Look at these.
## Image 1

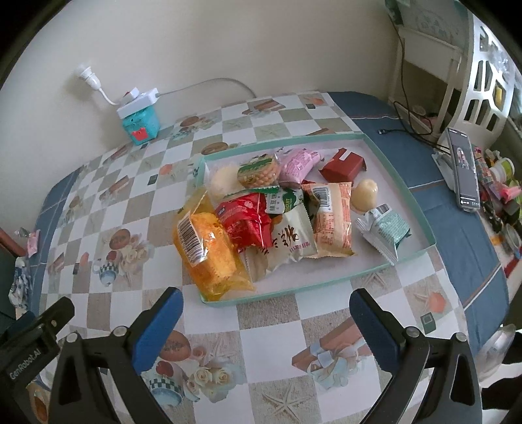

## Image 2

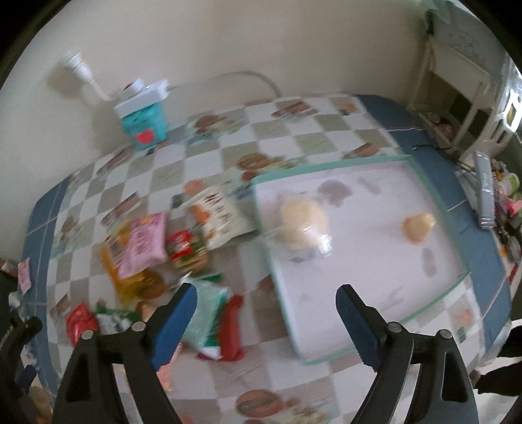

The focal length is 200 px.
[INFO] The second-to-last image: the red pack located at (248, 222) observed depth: 21cm
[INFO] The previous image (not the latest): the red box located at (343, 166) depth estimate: 26cm
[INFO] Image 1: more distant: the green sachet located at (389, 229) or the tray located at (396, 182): the tray
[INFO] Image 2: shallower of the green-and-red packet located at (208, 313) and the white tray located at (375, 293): the green-and-red packet
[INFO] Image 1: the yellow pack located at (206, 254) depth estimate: 18cm
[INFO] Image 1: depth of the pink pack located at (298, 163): 25cm
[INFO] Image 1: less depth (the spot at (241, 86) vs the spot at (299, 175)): the spot at (299, 175)
